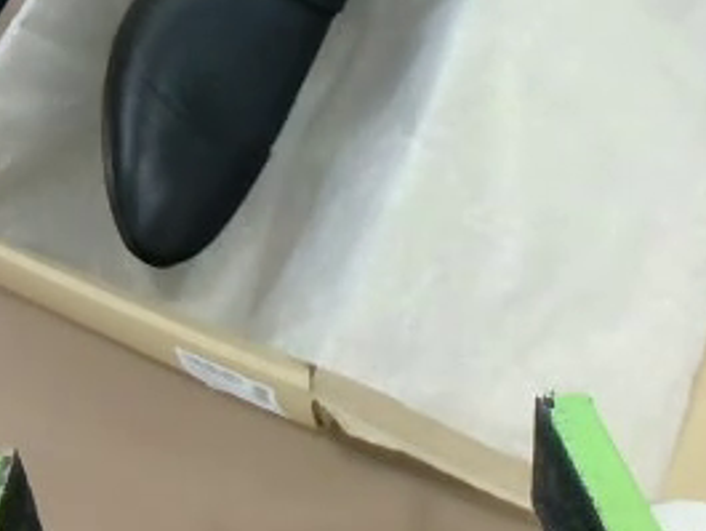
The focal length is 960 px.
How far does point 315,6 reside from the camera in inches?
17.84

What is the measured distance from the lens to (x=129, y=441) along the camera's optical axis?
0.505 meters

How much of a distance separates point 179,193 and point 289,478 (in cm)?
16.2

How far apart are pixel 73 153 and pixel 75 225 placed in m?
0.039

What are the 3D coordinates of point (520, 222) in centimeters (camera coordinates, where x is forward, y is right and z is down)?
(43.1, 7.6, -1.9)

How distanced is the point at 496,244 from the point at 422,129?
6.1 centimetres

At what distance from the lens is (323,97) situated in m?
0.532

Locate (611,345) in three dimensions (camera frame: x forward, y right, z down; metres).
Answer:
(0.448, 0.123, 0.039)

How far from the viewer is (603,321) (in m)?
0.448

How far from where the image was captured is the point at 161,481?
498mm

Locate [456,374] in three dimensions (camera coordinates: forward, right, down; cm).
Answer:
(41.0, 4.5, 4.7)

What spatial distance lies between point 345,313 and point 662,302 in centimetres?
16.6

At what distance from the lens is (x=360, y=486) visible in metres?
0.495

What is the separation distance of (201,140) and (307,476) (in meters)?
0.184

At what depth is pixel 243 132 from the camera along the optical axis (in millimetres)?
456

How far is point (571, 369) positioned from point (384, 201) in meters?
0.118

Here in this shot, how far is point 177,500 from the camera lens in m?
0.495

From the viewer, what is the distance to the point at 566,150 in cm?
44.3
